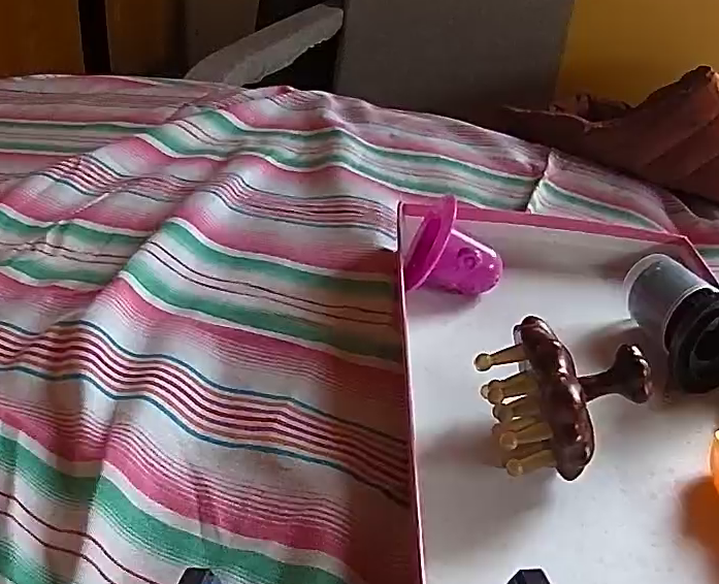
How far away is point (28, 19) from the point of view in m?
0.946

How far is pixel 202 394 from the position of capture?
0.283 meters

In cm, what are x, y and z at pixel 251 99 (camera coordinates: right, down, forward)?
(-9.9, -18.2, 57.2)

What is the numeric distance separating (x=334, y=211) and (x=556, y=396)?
0.235 metres

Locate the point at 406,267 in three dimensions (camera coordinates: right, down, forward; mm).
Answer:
(24, -13, 327)

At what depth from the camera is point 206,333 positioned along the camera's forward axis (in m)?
0.318

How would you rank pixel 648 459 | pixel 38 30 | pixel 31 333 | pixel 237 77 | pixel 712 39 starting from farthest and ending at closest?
1. pixel 38 30
2. pixel 712 39
3. pixel 237 77
4. pixel 31 333
5. pixel 648 459

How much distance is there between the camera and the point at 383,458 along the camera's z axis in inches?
10.01

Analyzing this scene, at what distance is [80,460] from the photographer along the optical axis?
24.0cm

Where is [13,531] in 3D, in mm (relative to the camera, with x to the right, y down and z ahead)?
(-138, 89, 212)

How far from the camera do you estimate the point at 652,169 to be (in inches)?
19.37

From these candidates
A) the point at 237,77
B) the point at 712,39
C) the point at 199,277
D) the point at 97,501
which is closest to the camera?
the point at 97,501

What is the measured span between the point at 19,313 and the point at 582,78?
92.6 cm

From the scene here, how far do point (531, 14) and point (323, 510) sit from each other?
96.0 centimetres

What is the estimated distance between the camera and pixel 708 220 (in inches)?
18.42

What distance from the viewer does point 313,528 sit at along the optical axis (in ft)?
0.730

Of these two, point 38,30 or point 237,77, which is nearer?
point 237,77

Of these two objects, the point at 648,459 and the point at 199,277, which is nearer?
the point at 648,459

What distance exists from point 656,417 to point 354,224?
0.703 feet

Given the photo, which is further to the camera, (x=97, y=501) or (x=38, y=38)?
(x=38, y=38)

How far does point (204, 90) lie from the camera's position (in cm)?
63.0

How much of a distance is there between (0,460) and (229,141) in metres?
0.345

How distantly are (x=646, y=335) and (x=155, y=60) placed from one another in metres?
1.309
